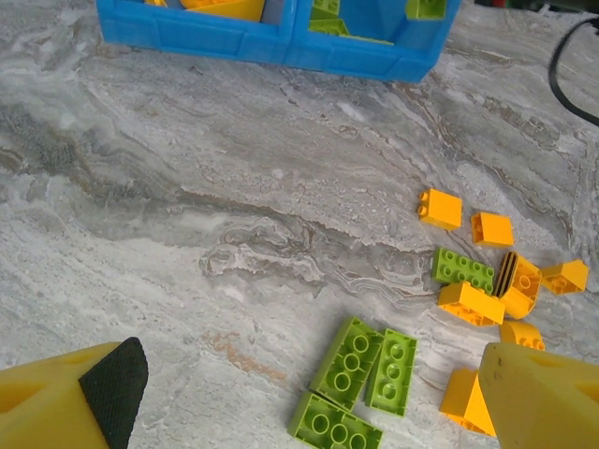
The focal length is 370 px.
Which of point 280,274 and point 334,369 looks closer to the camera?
point 334,369

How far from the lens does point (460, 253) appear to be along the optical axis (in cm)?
37.3

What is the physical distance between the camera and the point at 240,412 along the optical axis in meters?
0.268

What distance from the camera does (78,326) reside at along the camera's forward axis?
25.4 centimetres

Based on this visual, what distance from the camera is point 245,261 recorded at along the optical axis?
11.95 inches

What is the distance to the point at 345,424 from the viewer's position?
0.898 ft

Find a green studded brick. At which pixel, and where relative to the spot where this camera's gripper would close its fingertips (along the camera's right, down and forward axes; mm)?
[463,269], offset (154, 9, 263)

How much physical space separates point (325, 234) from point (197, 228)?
11.1cm

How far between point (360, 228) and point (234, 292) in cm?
13.1

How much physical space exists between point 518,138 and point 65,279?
0.504m

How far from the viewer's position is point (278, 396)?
0.916ft

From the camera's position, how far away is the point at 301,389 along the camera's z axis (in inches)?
11.26

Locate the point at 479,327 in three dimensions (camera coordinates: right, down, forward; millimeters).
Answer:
(170, 99, 353)

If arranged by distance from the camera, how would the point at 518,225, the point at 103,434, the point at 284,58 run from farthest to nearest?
the point at 518,225
the point at 284,58
the point at 103,434

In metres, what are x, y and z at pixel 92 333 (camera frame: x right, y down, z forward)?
(-0.149, 0.076, 0.255)

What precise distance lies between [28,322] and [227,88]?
25.0 cm

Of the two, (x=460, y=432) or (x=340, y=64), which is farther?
(x=340, y=64)

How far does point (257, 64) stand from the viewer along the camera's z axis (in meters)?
0.370
